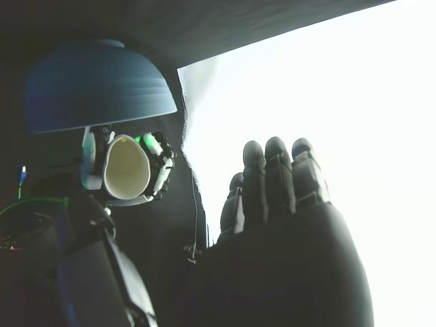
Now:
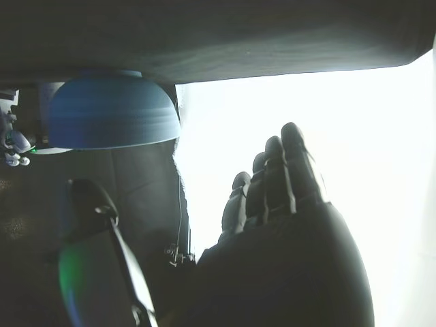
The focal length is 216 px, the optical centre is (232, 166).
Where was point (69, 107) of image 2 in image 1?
[42, 84]
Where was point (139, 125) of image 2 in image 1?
[122, 97]
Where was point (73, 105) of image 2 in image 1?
[46, 81]
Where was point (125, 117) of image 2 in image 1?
[104, 89]
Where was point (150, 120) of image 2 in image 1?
[135, 91]
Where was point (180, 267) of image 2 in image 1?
[199, 264]
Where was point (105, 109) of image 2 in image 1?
[80, 82]
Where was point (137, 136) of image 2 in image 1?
[119, 111]
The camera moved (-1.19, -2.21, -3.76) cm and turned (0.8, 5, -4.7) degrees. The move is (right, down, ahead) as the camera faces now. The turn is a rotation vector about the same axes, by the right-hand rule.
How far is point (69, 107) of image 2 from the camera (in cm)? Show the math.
Match in image 1: (42, 84)
Lens distortion: too large to triangulate
Depth ≈ 18.8 cm
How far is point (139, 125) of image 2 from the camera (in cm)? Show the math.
Match in image 1: (122, 97)
Lens distortion: small
Without the rotation = (122, 97) rotated by (-0.8, -5, 4.7) degrees = (104, 87)
Disparity in y = 87 - 125 = -38 px
Pixels from centre = 87 - 166 = -79 px
Depth = (focal length * move down - pixels from centre * move ahead) / disparity = (216 * (-2.21) - (-79) * (-3.76)) / (-38) = (-477.36 - 297.04) / (-38) = -774.4 / (-38) = 20.4 cm
